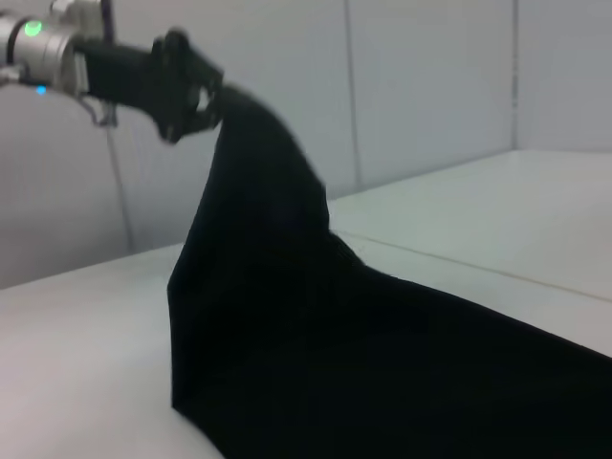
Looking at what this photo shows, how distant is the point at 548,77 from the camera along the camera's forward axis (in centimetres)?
111.9

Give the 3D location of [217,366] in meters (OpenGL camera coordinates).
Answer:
(-0.071, -0.103, -0.441)

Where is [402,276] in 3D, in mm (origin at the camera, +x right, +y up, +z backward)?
(92, -47, -588)

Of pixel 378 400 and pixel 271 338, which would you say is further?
pixel 271 338

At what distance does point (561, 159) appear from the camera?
108.5 cm

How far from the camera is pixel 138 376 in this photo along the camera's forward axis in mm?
451

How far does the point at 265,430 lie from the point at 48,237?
56.1 centimetres

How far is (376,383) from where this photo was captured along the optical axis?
39.2 centimetres

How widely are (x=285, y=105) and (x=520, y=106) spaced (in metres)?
0.532

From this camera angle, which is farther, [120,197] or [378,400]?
[120,197]

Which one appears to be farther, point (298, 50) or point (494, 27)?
point (494, 27)

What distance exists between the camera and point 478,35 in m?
1.107

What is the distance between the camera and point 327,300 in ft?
1.754

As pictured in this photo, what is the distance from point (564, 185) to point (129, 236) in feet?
2.161

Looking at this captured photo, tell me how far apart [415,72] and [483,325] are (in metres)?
0.693

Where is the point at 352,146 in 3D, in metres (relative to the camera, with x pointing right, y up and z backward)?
(0.071, 0.147, -1.011)

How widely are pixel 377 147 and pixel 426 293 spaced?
21.43 inches

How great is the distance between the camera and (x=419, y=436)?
0.333 meters

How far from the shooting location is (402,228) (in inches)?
30.11

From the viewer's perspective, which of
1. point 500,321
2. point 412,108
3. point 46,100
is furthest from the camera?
point 412,108

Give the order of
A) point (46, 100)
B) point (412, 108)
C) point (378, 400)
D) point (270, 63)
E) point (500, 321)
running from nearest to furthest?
point (378, 400), point (500, 321), point (46, 100), point (270, 63), point (412, 108)

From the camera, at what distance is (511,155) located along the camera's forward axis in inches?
46.84

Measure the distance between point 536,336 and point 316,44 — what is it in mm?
652
